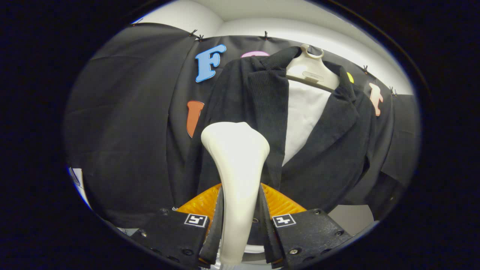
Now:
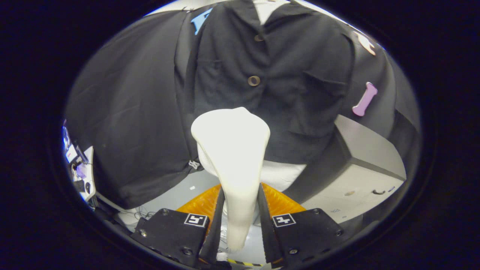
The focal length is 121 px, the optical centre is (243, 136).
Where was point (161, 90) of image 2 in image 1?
[151, 143]
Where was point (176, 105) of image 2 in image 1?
[165, 160]
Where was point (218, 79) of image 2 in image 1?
hidden
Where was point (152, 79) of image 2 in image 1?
[144, 129]
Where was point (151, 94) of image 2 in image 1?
[141, 145]
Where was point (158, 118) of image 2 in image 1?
[147, 169]
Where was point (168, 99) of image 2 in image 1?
[158, 154]
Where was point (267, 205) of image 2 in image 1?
on the gripper
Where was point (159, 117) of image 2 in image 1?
[148, 168]
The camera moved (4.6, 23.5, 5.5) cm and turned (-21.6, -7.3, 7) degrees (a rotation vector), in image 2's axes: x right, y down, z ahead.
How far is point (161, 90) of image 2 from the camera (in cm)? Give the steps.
Match in image 1: (151, 143)
Lens distortion: too large to triangulate
Estimated depth: about 62.7 cm
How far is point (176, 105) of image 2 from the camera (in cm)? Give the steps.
Match in image 1: (165, 160)
Lens distortion: too large to triangulate
Estimated depth: about 78.0 cm
